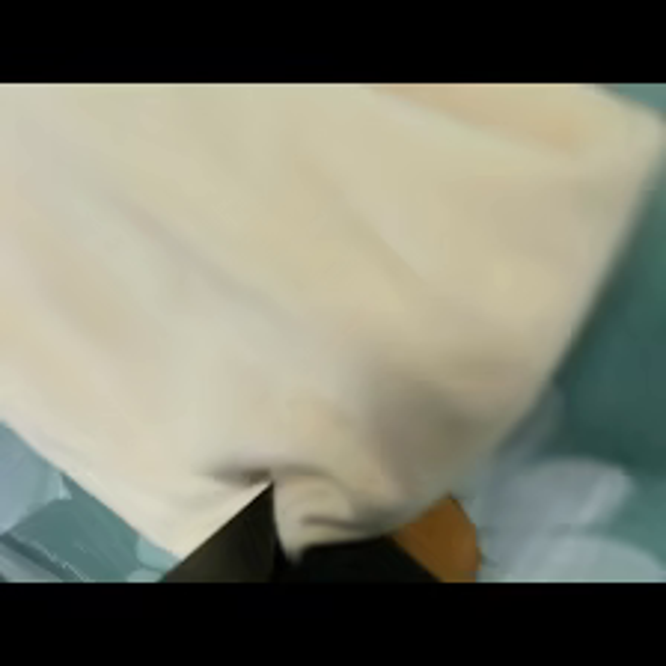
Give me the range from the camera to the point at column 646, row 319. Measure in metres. ~0.117 metres
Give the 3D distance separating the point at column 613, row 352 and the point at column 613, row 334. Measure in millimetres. ~3 millimetres
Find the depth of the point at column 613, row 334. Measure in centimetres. ~12.4 centimetres
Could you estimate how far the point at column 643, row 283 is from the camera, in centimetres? ~11.6 centimetres
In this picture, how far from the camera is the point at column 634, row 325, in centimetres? ~11.9 centimetres
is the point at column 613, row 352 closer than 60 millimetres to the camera no
